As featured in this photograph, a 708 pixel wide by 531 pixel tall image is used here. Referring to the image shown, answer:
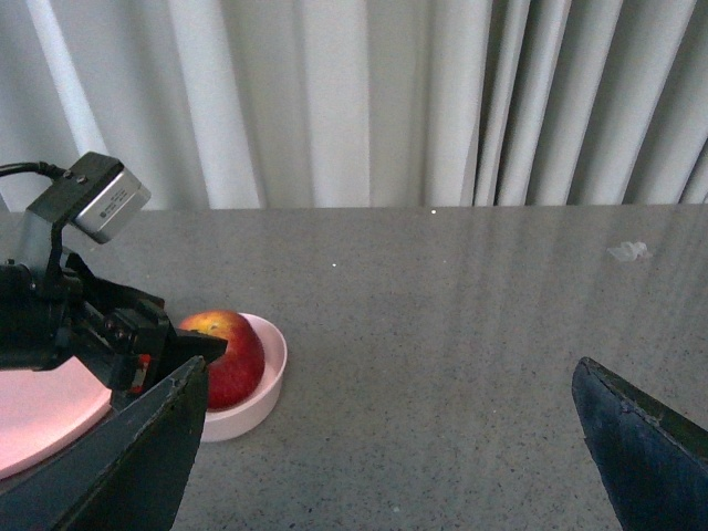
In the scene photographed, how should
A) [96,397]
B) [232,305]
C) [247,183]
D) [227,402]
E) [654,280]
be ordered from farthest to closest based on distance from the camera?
[247,183] → [654,280] → [232,305] → [96,397] → [227,402]

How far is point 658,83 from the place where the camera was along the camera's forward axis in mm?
586

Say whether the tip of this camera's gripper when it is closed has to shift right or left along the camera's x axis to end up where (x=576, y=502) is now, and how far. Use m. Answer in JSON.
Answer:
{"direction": "right", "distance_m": 0.149}

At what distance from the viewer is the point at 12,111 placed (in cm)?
64.7

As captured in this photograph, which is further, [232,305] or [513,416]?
[232,305]

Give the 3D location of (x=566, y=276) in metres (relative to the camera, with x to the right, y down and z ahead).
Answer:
(0.265, 0.006, 0.547)

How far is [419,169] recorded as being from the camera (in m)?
0.688

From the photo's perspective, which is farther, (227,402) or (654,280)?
(654,280)

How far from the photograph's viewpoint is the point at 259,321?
417 millimetres

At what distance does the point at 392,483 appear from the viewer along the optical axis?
12.66 inches

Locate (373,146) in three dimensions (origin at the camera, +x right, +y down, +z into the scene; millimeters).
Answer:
(28, -187, 663)

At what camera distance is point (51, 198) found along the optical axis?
0.242 metres

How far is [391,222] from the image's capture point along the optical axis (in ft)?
2.221

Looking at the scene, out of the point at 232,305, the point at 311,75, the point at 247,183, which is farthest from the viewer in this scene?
the point at 247,183

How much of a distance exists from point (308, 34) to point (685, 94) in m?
0.530

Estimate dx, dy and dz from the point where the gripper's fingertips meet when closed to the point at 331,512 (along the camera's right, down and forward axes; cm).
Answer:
(-2.4, 14.6, 20.4)

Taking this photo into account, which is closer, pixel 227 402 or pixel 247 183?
pixel 227 402

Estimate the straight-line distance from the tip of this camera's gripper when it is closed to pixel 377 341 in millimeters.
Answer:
353

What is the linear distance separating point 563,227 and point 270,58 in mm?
493

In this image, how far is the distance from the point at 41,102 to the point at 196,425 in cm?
75.7

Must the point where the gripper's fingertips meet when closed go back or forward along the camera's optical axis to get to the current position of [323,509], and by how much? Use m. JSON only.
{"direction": "forward", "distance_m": 0.205}

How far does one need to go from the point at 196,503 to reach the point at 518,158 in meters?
0.600

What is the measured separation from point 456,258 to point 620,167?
315 mm

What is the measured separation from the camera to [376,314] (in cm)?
48.6

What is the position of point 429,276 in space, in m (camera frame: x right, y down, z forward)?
(0.094, 0.006, 0.549)

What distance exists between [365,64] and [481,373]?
1.414 ft

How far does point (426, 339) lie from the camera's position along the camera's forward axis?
0.452 meters
